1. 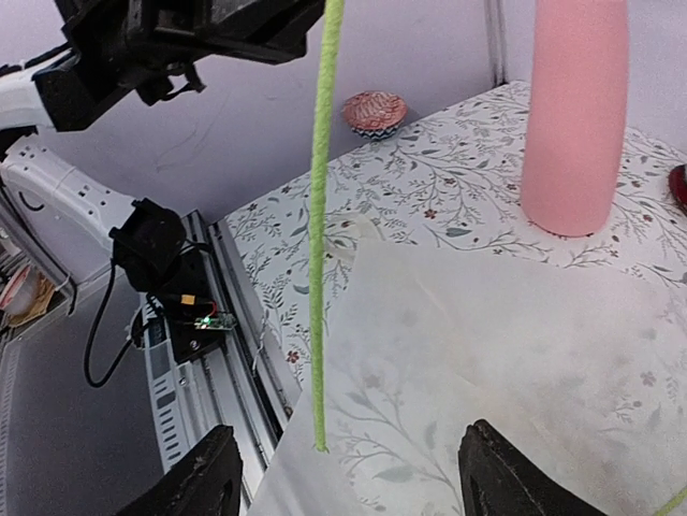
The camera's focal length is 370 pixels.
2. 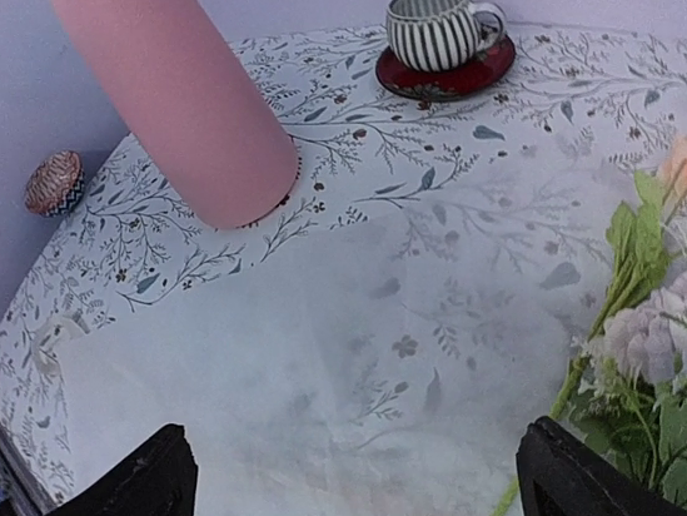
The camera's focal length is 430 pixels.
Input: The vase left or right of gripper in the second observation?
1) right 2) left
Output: 2
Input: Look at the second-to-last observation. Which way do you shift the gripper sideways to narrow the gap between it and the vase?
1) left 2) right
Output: 2
